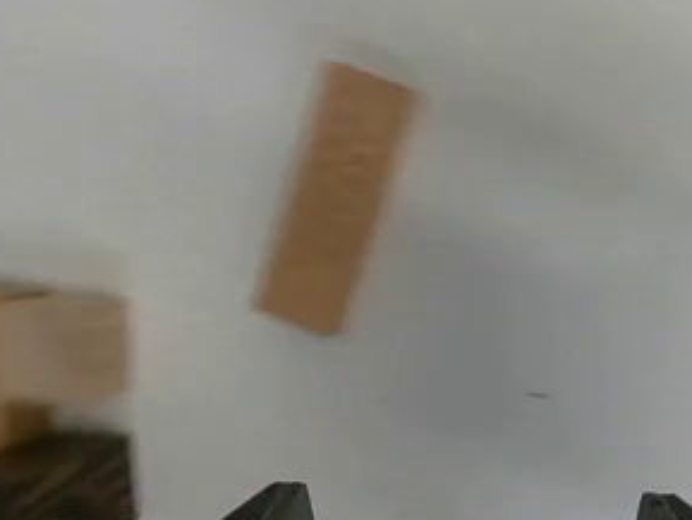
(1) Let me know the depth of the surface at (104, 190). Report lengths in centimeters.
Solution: roughly 32.1 centimeters
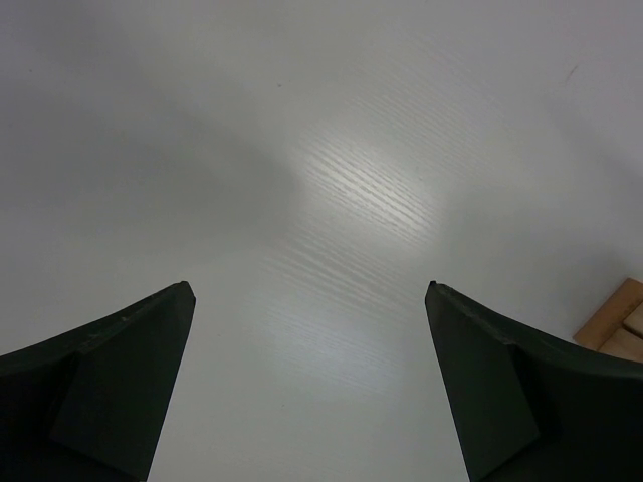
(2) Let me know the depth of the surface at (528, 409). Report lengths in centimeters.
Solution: roughly 7.4 centimeters
